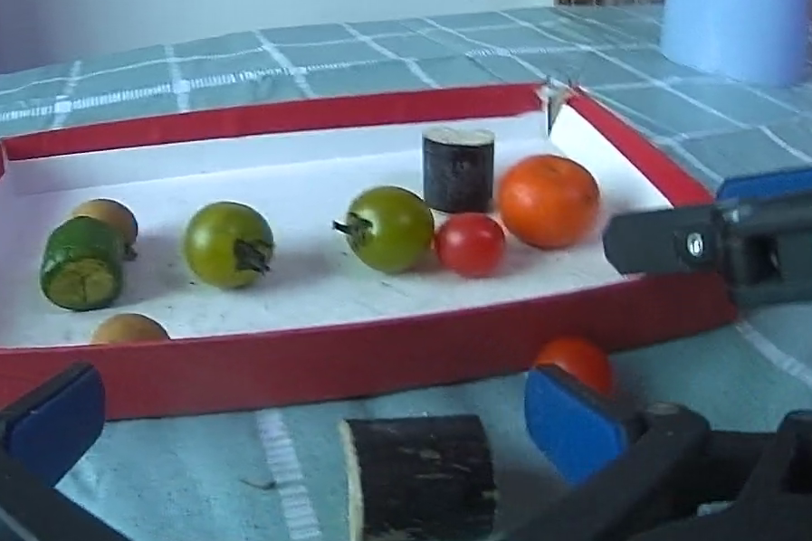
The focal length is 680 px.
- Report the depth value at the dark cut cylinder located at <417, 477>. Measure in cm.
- Around 14.5 centimetres.
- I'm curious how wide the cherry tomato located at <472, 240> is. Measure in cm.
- About 2.8 centimetres, judging by the image.
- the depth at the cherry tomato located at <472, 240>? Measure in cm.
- I'd estimate 25.7 centimetres.
